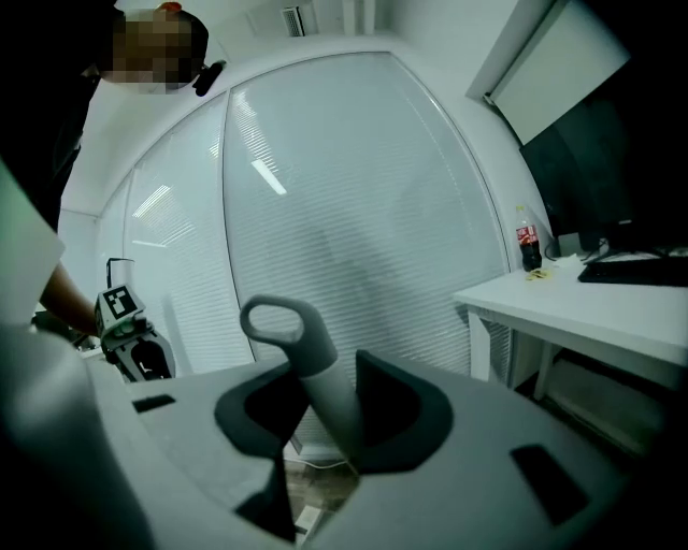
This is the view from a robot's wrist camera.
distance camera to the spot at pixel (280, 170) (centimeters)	58
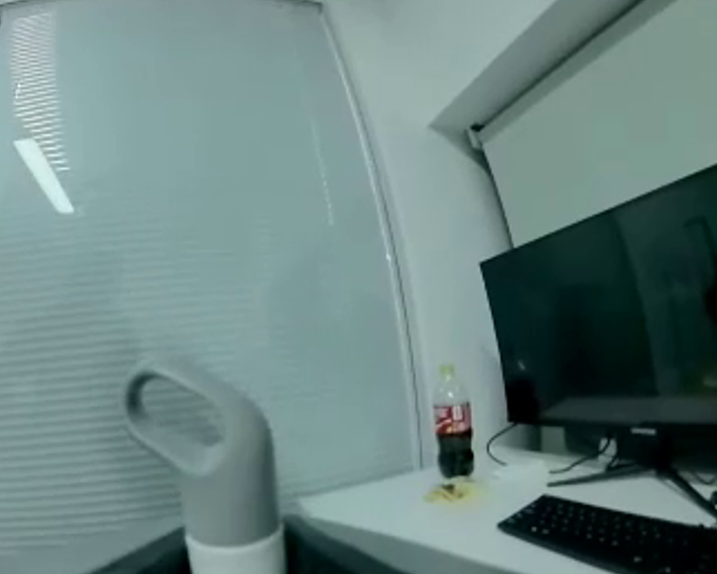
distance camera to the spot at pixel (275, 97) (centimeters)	91
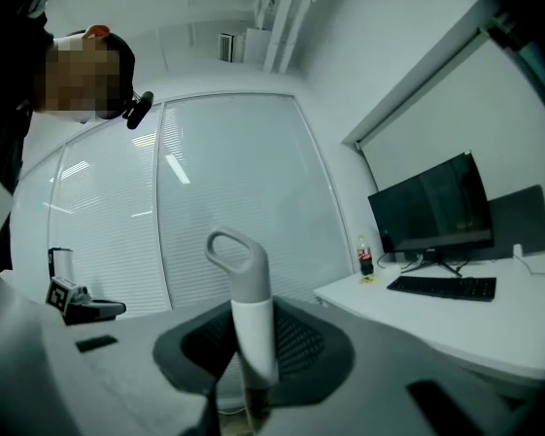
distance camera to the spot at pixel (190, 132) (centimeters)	86
